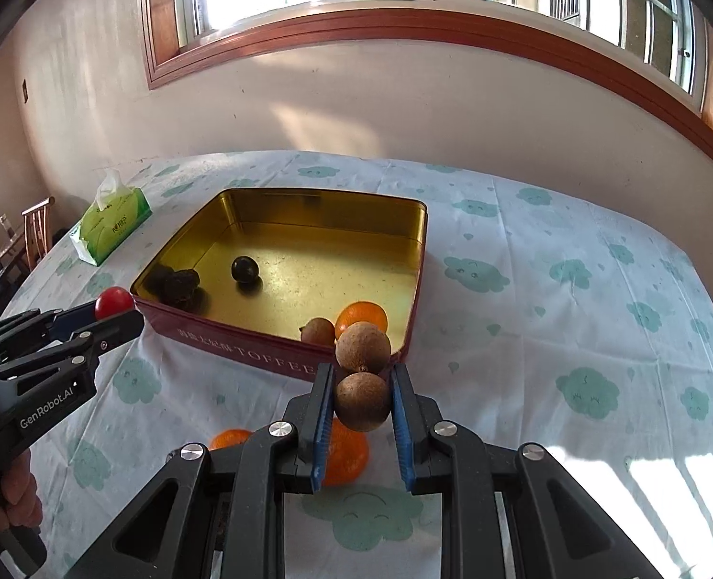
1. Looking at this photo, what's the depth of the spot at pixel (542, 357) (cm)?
19.8
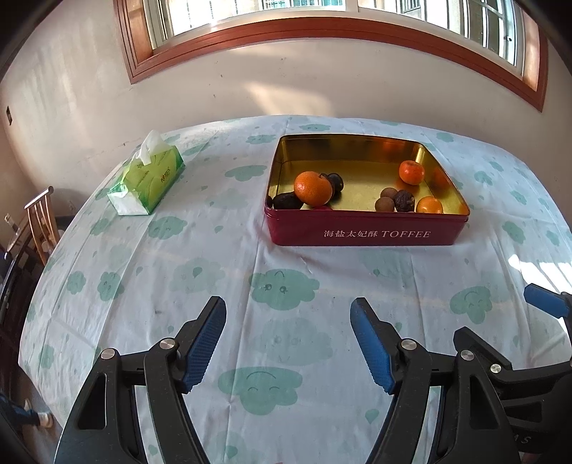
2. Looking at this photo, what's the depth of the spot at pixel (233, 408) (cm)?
14.0
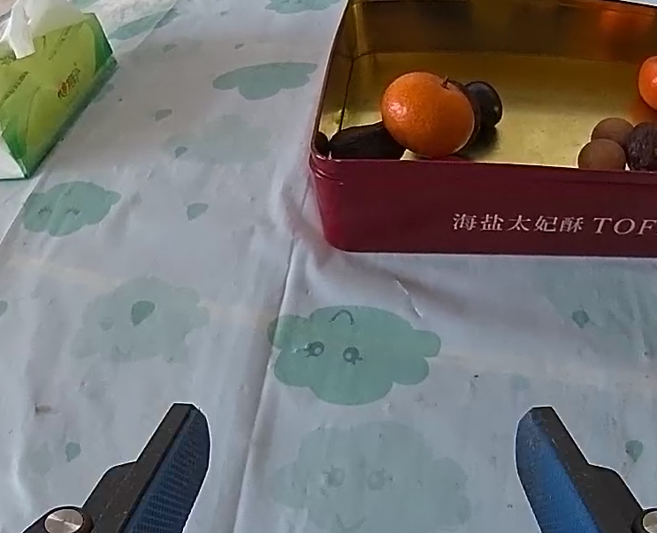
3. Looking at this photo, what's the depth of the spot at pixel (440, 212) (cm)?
21.9
